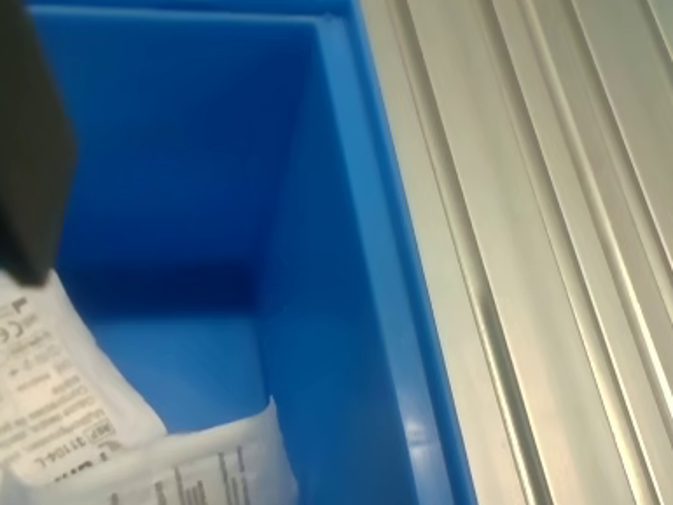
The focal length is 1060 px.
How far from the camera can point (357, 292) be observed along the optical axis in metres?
0.241

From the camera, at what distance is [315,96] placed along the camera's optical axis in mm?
274

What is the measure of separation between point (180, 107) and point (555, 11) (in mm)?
237

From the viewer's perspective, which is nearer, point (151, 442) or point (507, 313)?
point (151, 442)

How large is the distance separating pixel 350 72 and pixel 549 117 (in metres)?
0.189

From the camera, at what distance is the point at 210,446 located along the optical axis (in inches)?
10.53

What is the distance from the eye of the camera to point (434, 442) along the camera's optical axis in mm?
212

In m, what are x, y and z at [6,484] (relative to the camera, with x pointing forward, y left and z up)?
(0.265, 0.080, -0.057)

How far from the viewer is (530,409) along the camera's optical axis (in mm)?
360

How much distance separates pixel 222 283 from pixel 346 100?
4.53 inches

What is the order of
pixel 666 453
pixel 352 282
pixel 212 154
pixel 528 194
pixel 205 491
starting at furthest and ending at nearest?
pixel 528 194, pixel 666 453, pixel 212 154, pixel 205 491, pixel 352 282

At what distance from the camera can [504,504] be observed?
13.36 inches

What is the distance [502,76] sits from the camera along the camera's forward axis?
0.441 metres

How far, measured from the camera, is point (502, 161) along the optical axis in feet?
1.366

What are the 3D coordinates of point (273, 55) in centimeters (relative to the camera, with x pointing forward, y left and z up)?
(27.5, 1.6, 5.0)

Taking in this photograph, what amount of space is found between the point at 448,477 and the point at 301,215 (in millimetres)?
106

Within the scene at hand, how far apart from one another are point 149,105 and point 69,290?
0.279 ft

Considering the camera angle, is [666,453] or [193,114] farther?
[666,453]

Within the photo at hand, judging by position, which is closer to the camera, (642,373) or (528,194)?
(642,373)

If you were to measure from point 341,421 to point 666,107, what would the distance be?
26.0 centimetres

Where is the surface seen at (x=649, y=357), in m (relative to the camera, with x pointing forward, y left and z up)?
(0.383, -0.114, -0.038)

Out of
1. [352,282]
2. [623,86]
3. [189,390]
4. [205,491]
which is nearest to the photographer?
[352,282]

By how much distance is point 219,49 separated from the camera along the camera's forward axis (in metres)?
0.270
